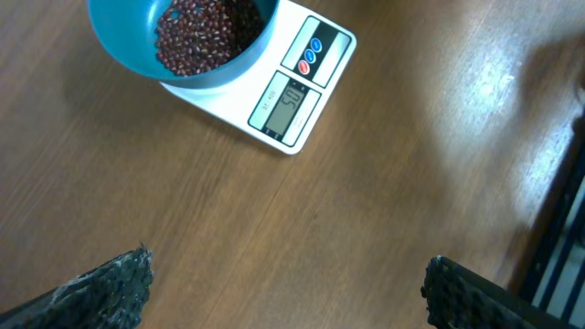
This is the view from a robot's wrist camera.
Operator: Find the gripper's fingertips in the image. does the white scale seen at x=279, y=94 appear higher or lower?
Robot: Higher.
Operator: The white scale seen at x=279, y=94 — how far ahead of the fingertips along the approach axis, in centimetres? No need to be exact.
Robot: 25 cm.
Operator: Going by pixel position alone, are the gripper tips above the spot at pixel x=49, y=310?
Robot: Yes.
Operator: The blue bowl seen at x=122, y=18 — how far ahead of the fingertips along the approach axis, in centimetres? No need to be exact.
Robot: 24 cm.
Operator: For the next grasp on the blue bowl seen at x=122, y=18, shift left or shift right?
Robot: Left.
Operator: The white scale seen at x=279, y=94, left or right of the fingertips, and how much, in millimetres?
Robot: Left 15 mm.
